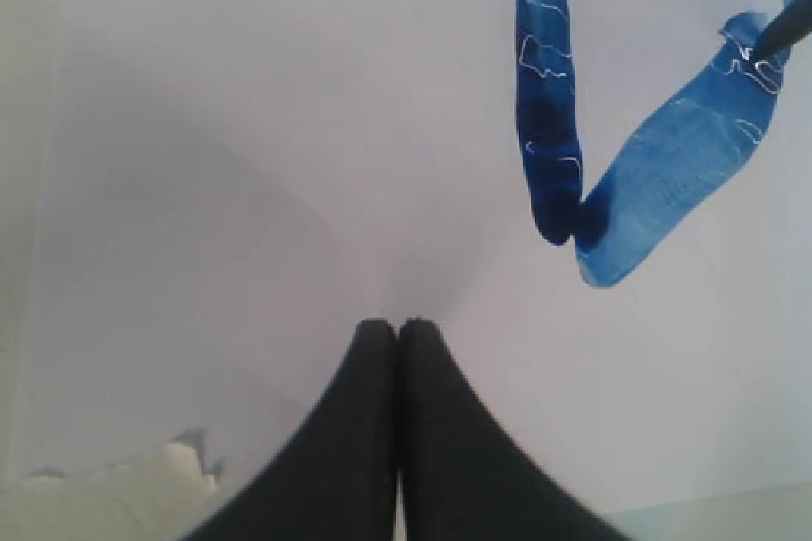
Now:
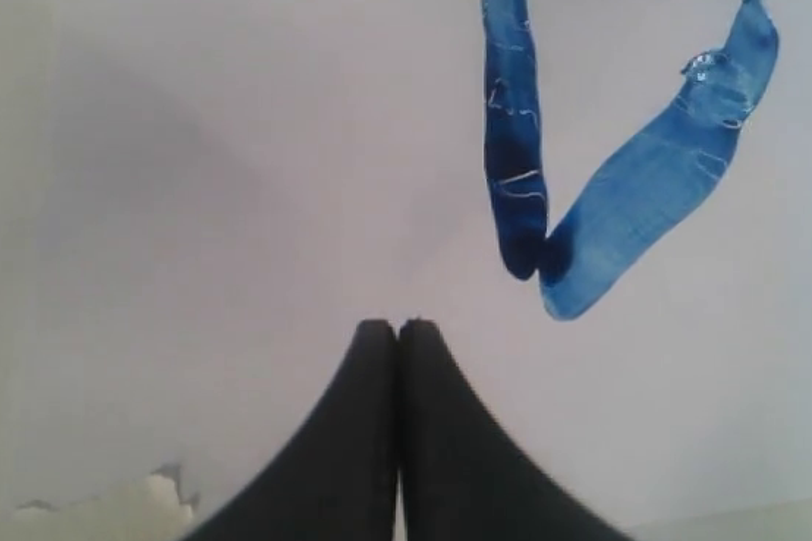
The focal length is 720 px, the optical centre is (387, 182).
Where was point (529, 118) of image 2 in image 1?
[563, 81]
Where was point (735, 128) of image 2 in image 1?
[772, 93]
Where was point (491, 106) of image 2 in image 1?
[522, 64]
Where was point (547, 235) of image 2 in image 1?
[582, 200]
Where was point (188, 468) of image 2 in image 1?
[211, 435]
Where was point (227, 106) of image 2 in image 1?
[247, 57]
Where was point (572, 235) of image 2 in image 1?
[608, 200]
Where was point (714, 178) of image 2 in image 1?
[753, 143]
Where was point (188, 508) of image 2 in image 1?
[211, 478]
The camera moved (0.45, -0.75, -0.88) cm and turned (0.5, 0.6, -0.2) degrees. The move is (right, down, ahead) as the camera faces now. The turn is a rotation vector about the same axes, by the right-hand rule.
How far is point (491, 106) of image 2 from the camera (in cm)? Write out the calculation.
Match in image 1: (522, 64)
Lens distortion: small
Corrected for the turn = (522, 64) rotated by (-0.5, -0.6, 0.2) degrees = (514, 71)
Disparity in y = 71 − 106 = -35 px
Pixels from centre = 71 − 182 = -111 px
Depth = (focal length × move down − pixels from centre × move ahead) / disparity = (720 × (-0.75) − (-111) × (-0.88)) / (-35) = (-540 − 97.68) / (-35) = -637.68 / (-35) = 18.2 cm
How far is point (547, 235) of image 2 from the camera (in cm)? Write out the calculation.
Match in image 1: (582, 200)
Lens distortion: small
Corrected for the turn = (582, 200) rotated by (-0.5, -0.6, 0.2) degrees = (574, 207)
Disparity in y = 207 − 235 = -28 px
Pixels from centre = 207 − 182 = 25 px
Depth = (focal length × move down − pixels from centre × move ahead) / disparity = (720 × (-0.75) − 25 × (-0.88)) / (-28) = (-540 − (-22)) / (-28) = -518 / (-28) = 18.5 cm
